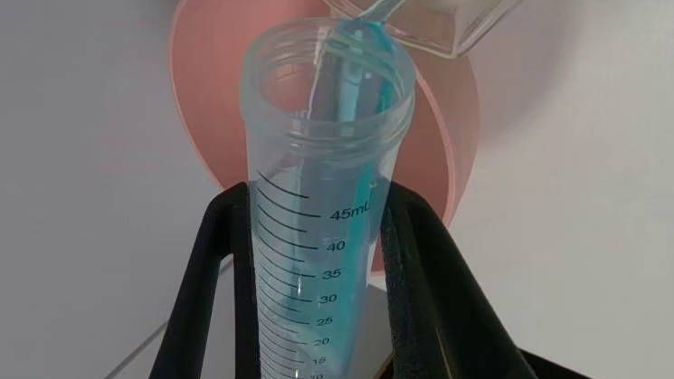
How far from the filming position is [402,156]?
0.305 meters

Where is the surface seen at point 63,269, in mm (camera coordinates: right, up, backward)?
(-161, -47, -325)

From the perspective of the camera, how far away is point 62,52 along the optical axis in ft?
0.962

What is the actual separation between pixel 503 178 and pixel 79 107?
0.746 feet

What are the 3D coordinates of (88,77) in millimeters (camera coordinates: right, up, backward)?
(-136, 61, -309)

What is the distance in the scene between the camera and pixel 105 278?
1.158ft

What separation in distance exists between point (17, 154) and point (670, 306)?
33.0cm

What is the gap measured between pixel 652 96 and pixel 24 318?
1.068 ft

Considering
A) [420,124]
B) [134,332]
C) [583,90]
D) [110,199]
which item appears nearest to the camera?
[583,90]

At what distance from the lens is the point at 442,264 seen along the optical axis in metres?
0.104

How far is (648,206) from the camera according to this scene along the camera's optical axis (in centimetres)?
26.9

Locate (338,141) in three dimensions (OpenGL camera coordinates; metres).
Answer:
(0.000, 0.008, -0.104)

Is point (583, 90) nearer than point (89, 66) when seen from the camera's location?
Yes

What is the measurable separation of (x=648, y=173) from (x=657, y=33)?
0.061m

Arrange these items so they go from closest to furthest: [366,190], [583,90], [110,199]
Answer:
[366,190]
[583,90]
[110,199]

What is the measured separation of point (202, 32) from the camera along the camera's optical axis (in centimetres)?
26.6

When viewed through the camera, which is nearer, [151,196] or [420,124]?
[420,124]

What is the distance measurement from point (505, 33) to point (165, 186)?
8.90 inches

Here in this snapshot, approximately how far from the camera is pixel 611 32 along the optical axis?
9.34 inches

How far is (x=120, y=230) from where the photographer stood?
1.160 ft

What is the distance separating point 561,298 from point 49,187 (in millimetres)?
285

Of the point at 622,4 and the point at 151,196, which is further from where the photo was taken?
the point at 151,196

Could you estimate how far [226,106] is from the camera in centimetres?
30.1
